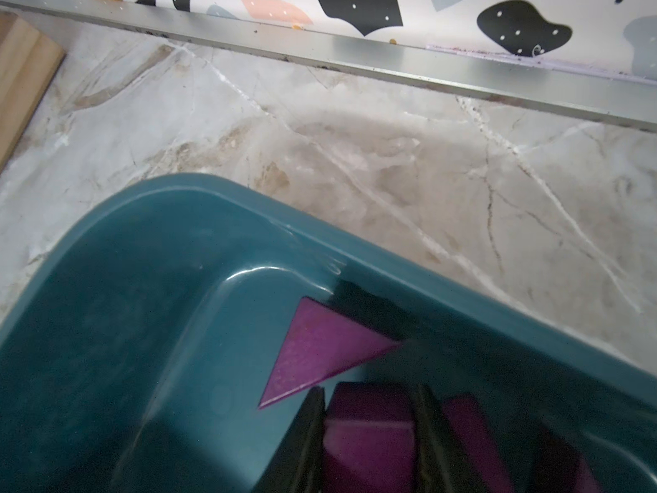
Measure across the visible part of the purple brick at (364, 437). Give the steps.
Real size ≈ 2.5 cm
Edge pixels: (324, 437), (414, 439)
Size in pixels = √((414 − 324)² + (439 − 437)²) = 90 px
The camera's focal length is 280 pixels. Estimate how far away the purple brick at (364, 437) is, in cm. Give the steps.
Distance from the camera = focal length × real size ÷ size in pixels = 280 × 2.5 ÷ 90 = 7.8 cm
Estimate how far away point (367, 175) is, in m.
0.151
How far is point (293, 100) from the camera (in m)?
0.172
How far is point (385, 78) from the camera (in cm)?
19.1
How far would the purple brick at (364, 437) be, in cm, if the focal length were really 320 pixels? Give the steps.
Distance from the camera = focal length × real size ÷ size in pixels = 320 × 2.5 ÷ 90 = 8.9 cm
